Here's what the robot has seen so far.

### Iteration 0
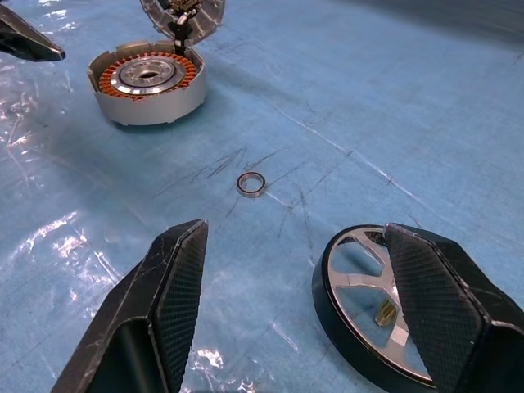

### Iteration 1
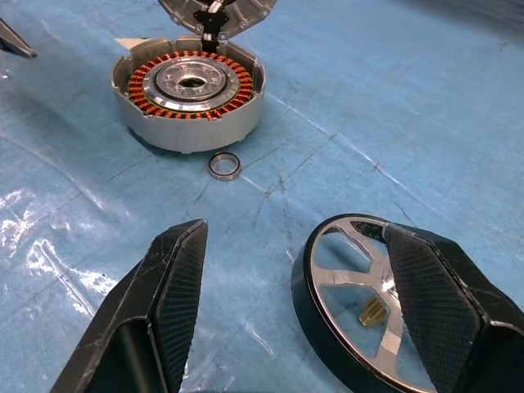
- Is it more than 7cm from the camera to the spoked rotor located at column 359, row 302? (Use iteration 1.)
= yes
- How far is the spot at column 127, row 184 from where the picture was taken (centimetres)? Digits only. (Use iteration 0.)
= 22.8
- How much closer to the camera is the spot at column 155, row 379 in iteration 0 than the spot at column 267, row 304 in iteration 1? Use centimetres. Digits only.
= 9.0
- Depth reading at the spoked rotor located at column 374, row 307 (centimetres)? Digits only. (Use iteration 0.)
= 17.2
